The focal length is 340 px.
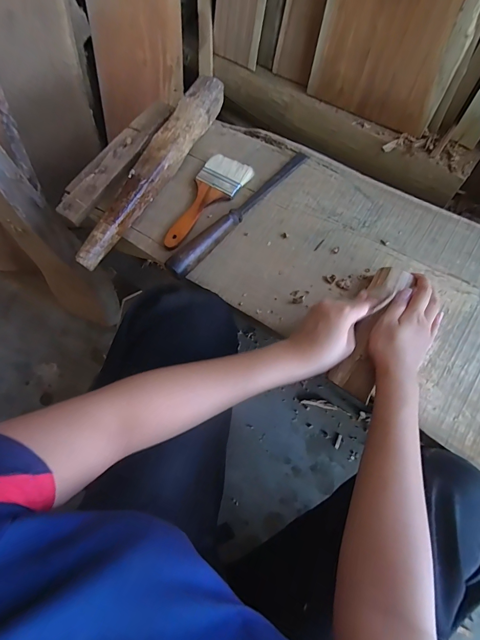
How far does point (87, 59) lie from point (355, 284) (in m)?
0.754

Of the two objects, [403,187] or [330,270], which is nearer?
[330,270]

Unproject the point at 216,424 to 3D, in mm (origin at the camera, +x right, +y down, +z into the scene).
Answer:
(-31, 141, 461)

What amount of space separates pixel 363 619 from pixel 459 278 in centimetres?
41.9

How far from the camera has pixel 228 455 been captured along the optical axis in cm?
72.8

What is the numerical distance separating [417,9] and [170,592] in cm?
81.4

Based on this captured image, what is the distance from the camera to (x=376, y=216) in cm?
52.1

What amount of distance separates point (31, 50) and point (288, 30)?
0.483m

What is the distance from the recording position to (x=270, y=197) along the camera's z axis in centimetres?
54.0

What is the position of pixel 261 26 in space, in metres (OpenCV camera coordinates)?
(0.044, -0.601, 0.700)

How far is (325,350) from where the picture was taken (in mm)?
391

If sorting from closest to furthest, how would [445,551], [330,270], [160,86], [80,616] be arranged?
[80,616]
[445,551]
[330,270]
[160,86]

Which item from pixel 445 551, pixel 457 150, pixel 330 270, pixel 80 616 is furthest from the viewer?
pixel 457 150

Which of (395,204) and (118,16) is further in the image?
(118,16)

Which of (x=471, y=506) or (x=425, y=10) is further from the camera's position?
(x=425, y=10)

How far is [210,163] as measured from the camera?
0.553 meters

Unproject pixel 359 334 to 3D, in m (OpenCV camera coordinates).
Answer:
(0.154, 0.019, 0.441)

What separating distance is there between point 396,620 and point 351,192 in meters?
0.514

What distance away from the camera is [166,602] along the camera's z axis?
21.2 centimetres

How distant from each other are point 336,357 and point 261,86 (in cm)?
68.1

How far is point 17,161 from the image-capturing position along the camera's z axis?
2.196ft

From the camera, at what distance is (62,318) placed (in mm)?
826

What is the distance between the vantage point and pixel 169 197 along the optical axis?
553mm
